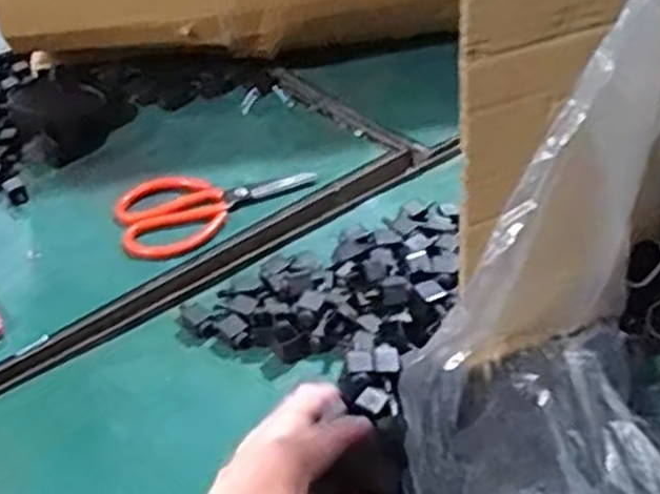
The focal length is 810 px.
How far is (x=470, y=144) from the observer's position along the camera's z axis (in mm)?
473

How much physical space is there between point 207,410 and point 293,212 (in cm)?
21.9

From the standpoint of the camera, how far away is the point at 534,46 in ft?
1.500

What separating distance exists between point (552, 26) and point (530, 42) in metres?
0.014

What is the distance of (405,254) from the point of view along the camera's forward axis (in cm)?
67.9

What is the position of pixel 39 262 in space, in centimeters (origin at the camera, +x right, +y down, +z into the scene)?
(-25.5, 1.3, 69.7)

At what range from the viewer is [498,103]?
1.531 ft

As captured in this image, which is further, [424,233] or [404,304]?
[424,233]

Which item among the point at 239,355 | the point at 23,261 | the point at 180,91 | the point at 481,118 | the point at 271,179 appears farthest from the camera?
the point at 180,91

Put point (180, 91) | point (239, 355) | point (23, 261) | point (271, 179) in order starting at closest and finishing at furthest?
point (239, 355) < point (23, 261) < point (271, 179) < point (180, 91)

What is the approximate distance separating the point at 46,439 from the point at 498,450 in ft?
0.988

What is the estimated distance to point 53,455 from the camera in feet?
1.763

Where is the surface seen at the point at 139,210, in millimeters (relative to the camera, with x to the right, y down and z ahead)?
(-175, -34, 739)

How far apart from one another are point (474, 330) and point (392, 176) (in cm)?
30.1

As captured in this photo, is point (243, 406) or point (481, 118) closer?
point (481, 118)

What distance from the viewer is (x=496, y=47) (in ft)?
1.475

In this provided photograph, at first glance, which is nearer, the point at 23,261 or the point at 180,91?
the point at 23,261

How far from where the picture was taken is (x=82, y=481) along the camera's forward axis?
1.732 ft

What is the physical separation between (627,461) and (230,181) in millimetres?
441

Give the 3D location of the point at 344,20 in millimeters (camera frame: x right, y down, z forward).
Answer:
(15, -236, 859)

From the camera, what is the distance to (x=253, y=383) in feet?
2.012

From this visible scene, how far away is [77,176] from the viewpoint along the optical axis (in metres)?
0.784

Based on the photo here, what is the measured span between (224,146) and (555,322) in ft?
1.308
